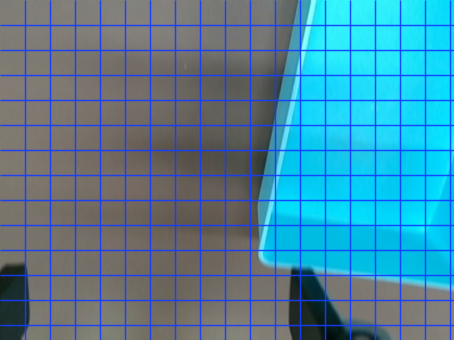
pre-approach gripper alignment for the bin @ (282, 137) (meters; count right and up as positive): +0.100, +0.008
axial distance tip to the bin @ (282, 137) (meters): 0.271
